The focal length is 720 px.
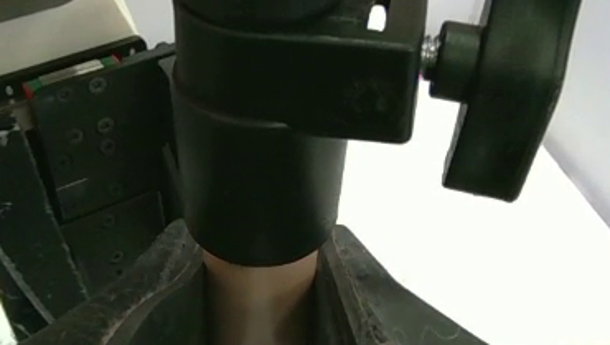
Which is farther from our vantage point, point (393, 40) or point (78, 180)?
point (78, 180)

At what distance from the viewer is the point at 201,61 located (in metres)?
0.092

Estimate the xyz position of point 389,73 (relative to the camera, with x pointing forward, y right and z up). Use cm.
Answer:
(8.9, 1.0, 1.2)

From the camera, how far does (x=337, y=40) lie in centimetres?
8.8

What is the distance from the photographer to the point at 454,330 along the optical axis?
9.1 centimetres

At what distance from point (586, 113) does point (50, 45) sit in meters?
0.631

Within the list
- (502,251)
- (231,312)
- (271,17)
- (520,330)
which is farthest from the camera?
(502,251)

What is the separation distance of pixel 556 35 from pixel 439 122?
703 millimetres

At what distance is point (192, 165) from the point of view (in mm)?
104

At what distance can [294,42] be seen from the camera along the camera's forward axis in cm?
8.8

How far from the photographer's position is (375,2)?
0.092m

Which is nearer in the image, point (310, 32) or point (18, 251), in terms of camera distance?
point (310, 32)

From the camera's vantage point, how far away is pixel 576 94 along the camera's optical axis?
28.66 inches

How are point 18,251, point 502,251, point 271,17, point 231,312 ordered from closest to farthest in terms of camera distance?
point 271,17 → point 231,312 → point 18,251 → point 502,251

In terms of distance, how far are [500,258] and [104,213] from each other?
50.5 cm

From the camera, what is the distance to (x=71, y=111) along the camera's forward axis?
0.190 m

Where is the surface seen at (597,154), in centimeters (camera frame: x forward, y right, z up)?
(71.1, 28.5, 1.8)

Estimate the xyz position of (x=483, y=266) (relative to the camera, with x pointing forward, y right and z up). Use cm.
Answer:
(63.9, 15.6, -8.2)

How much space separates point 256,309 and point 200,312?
11mm

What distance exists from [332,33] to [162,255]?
0.053 metres

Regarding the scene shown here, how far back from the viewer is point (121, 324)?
0.089 metres

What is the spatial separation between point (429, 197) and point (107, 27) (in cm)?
52.7

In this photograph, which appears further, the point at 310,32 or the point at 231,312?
the point at 231,312
